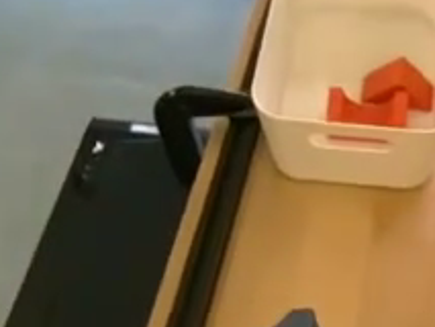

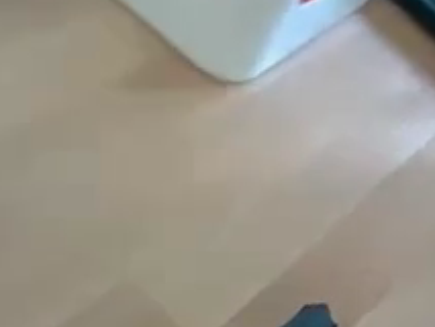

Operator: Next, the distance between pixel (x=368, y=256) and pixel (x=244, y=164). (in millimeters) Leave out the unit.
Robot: 90
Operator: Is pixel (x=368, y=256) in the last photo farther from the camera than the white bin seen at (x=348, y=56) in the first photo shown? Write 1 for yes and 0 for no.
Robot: 0
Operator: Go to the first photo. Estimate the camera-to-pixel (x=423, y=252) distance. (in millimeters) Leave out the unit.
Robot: 470
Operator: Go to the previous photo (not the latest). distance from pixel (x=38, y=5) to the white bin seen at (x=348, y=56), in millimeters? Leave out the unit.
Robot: 1531
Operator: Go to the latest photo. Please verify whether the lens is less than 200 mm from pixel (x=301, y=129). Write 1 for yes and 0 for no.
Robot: 0
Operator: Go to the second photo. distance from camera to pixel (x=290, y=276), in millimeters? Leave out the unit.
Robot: 357
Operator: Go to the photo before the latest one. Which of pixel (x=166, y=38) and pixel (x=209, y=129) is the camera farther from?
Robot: pixel (x=166, y=38)
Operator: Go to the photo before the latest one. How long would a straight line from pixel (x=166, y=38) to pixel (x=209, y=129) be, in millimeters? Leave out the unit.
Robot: 1307
